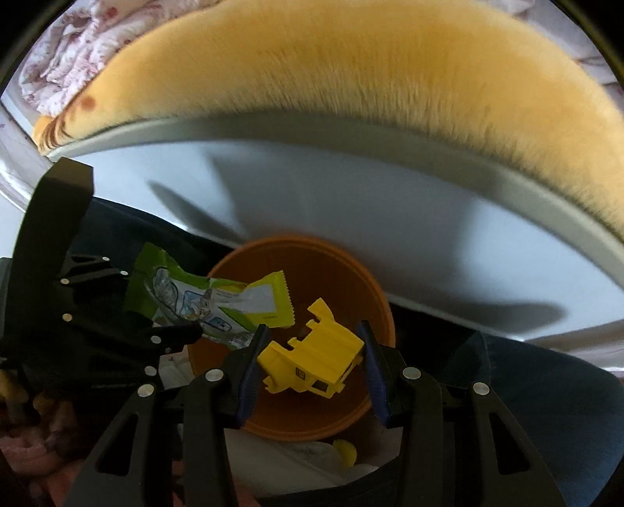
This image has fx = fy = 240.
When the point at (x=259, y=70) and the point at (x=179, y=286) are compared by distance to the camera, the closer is the point at (x=259, y=70).
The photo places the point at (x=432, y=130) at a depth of 0.07 m.
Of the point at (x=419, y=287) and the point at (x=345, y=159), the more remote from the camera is the point at (x=419, y=287).
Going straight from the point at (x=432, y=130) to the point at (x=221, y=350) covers 0.33 m.
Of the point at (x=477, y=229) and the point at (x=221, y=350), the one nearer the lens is the point at (x=477, y=229).
